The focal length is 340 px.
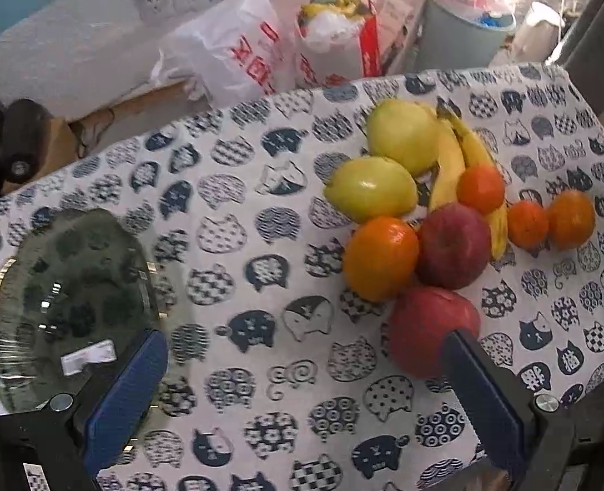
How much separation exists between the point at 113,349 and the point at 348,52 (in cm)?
65.7

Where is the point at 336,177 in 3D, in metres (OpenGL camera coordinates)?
(0.029, 0.057, -0.282)

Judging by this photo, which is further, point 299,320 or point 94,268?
point 94,268

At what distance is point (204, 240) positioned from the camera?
0.292m

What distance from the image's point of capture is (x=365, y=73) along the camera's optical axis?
0.693m

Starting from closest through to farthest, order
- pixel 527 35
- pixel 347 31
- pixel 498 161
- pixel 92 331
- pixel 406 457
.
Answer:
pixel 406 457 → pixel 92 331 → pixel 498 161 → pixel 347 31 → pixel 527 35

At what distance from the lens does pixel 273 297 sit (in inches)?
11.22

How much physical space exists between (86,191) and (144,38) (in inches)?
23.17

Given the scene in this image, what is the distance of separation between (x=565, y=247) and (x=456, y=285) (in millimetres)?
157

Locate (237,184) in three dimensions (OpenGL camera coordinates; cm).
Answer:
(-6.2, 5.9, -32.0)

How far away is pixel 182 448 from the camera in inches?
9.51

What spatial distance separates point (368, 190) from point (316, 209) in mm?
63

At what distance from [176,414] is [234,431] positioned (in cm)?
5.7

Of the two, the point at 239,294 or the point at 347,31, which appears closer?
the point at 239,294

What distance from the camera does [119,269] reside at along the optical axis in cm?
30.9

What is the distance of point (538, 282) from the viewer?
0.965 feet

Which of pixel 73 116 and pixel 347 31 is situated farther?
pixel 73 116

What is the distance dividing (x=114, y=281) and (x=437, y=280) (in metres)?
0.304

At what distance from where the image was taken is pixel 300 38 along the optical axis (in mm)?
622

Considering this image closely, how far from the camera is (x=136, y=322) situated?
0.288 metres

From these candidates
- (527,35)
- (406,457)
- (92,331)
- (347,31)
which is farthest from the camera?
(527,35)

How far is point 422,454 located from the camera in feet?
0.738

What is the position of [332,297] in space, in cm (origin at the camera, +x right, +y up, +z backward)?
(2.7, -4.5, -29.2)
